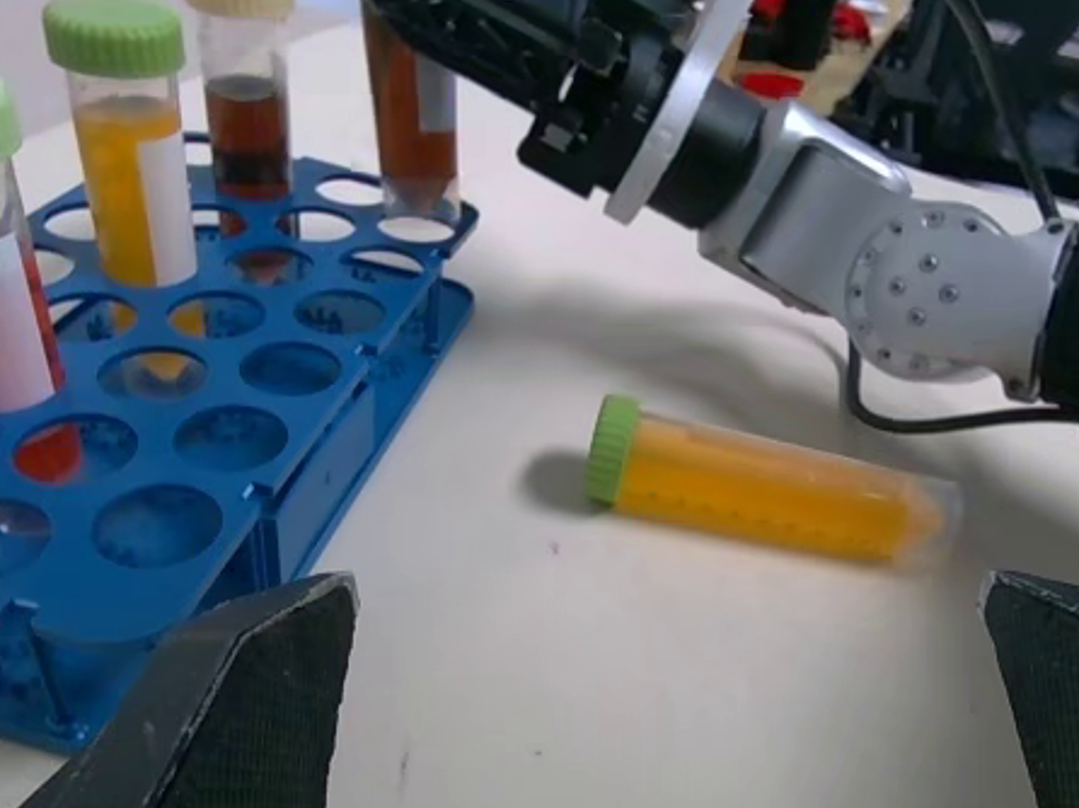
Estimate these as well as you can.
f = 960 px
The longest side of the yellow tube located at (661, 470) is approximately 11.9 centimetres.
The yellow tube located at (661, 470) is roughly 3.0 centimetres across.
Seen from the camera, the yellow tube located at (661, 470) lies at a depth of 29.3 centimetres.
